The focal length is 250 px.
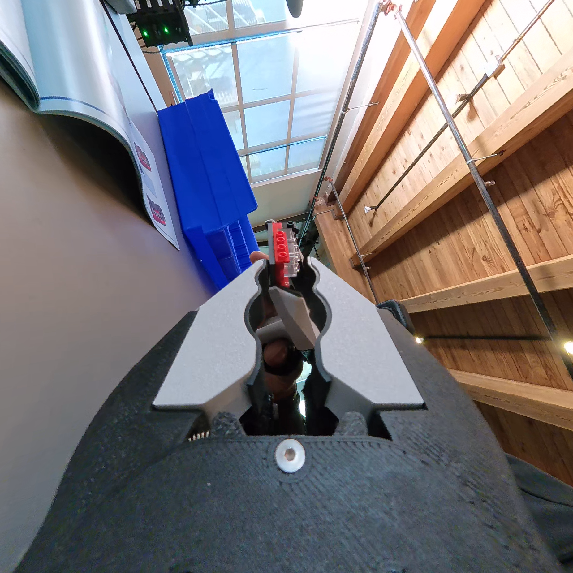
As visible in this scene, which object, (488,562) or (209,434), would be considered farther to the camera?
(209,434)

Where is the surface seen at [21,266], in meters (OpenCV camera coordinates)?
(-0.084, -0.006, 0.080)

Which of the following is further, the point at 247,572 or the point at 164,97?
the point at 164,97

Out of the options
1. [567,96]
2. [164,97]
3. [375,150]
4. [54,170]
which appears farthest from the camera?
[375,150]

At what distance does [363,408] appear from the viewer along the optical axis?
0.209 feet

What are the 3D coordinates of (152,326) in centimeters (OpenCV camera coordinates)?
(-8.5, 2.5, 15.9)

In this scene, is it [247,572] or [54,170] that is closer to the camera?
[247,572]

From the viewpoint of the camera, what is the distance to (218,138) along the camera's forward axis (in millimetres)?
385

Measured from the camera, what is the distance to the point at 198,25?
2.248 m

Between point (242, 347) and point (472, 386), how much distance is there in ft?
12.959

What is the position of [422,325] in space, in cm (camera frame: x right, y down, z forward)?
(230.0, 66.3, 418.1)

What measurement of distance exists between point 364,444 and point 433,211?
379.2 cm

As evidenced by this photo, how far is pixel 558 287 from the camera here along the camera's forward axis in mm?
1890

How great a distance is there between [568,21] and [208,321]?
3088 millimetres

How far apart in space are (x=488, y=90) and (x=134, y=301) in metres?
3.360

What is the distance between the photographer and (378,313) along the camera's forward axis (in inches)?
3.66

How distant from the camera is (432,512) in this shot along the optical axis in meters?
0.043

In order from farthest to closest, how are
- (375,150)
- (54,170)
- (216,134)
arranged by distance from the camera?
(375,150)
(216,134)
(54,170)

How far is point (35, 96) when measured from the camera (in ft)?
0.345

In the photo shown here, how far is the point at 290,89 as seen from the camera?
311.4 cm

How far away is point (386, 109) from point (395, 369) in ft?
13.119

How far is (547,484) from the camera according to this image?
0.862 feet

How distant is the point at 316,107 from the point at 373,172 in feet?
4.744
